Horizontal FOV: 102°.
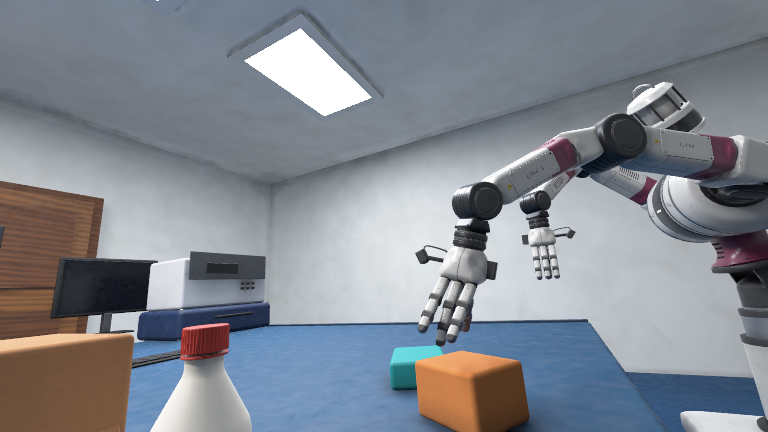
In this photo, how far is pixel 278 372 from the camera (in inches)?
36.66

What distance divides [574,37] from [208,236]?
16.824 ft

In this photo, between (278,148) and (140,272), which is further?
(278,148)

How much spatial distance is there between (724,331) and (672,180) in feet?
10.64

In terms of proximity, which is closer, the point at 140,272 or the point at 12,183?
the point at 140,272

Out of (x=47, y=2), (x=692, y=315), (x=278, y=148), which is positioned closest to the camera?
(x=47, y=2)

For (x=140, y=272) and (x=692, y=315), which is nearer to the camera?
(x=140, y=272)

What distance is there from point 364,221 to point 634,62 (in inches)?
145.44

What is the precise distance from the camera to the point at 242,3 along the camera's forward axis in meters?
2.29

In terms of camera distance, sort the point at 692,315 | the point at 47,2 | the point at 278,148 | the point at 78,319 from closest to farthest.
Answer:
the point at 47,2 < the point at 692,315 < the point at 78,319 < the point at 278,148

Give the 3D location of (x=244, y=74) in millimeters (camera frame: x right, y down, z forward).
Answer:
(-1337, -1357, 3019)

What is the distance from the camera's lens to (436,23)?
8.495 feet

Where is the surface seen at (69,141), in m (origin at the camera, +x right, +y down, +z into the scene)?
(-3.490, -0.827, 3.494)

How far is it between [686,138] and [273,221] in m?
5.80

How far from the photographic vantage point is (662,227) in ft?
3.25

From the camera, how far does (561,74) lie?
3.36 metres

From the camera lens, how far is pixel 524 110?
3979mm

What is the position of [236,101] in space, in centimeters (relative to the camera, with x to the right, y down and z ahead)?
(-160.3, -124.4, 342.2)

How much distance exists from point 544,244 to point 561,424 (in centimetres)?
59.5

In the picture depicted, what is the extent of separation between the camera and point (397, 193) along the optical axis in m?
4.65

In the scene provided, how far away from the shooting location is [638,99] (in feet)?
3.05

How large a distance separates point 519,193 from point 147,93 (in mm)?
3910

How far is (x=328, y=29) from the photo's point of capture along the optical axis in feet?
8.44
